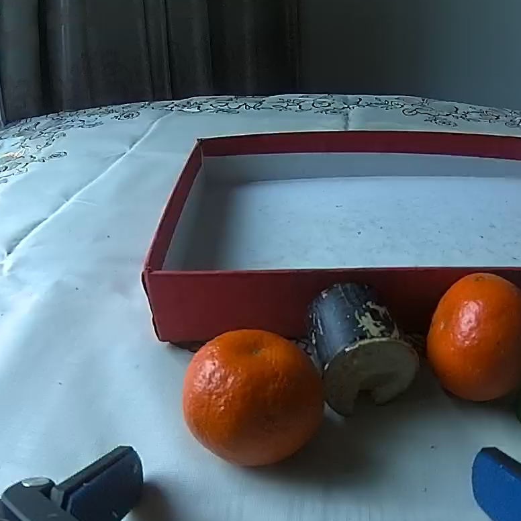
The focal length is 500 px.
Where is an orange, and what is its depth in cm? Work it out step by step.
Location: (253, 391)
Edge pixels: (182, 397), (323, 397)
Size in the image = 323 − 182 = 141 px
Actual size ≈ 4.2 cm
Depth = focal length × actual size / size in the image = 500 × 4.2 / 141 = 14.9 cm
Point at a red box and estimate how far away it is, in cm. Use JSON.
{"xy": [201, 291], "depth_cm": 19.0}
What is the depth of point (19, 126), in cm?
56.6
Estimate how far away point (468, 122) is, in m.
0.504
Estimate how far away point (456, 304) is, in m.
0.166
